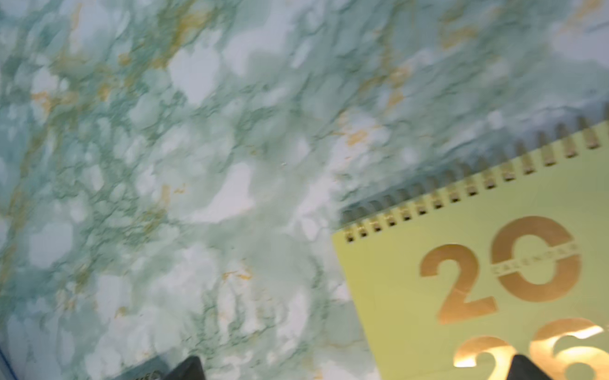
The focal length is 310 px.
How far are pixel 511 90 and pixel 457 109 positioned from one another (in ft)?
0.08

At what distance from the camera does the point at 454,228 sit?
0.14 m

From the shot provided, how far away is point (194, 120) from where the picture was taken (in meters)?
0.23

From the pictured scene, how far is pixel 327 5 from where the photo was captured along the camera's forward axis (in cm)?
17.9

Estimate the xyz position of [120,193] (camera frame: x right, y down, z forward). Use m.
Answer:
(-0.145, 0.003, 0.273)

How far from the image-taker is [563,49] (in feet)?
0.41

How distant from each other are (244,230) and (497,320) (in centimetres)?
15.6

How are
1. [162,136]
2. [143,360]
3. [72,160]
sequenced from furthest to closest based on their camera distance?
[72,160]
[143,360]
[162,136]

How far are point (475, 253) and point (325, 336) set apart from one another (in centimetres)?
10.2

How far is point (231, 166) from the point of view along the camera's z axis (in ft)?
0.71

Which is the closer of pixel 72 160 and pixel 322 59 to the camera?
pixel 322 59

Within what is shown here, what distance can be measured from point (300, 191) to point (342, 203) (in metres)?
0.03

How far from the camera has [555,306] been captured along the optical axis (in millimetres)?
123

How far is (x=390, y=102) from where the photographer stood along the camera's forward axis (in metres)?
0.16

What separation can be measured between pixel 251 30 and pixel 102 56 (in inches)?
5.59

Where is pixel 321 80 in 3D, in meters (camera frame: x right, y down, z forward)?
(0.011, -0.059, 0.183)

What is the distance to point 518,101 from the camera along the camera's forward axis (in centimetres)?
13.4

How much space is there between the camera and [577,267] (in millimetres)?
119

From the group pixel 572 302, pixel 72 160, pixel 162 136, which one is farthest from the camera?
pixel 72 160

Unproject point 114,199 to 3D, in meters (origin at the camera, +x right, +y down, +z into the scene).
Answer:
(-0.151, 0.008, 0.276)

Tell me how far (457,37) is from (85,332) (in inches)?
14.40

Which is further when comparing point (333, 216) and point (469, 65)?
point (333, 216)

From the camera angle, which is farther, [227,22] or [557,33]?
[227,22]
